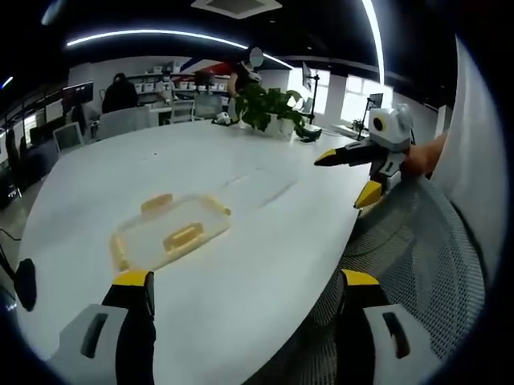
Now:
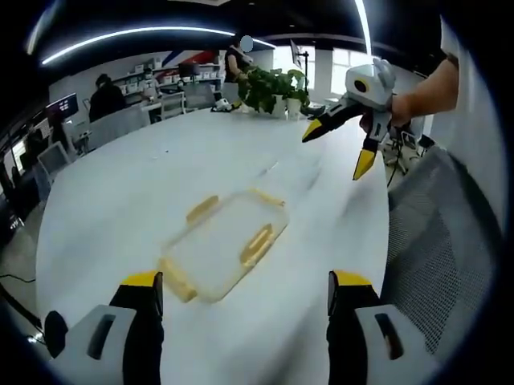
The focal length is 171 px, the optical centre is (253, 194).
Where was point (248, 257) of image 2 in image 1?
[172, 247]
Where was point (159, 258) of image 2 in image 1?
[112, 233]
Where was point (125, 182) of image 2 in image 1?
[113, 173]
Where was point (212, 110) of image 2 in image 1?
[213, 121]
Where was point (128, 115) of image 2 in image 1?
[136, 115]
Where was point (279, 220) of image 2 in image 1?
[218, 226]
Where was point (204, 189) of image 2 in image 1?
[170, 190]
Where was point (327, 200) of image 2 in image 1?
[277, 216]
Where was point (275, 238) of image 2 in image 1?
[209, 238]
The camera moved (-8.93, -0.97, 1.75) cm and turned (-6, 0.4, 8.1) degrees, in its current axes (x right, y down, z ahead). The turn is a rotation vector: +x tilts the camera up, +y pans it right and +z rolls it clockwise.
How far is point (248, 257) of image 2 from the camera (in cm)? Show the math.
Match in image 1: (172, 247)
Lens distortion: too large to triangulate
Depth ~ 18.0 cm
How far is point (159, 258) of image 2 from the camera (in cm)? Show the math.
Match in image 1: (112, 233)
Lens distortion: too large to triangulate
Depth ~ 19.1 cm
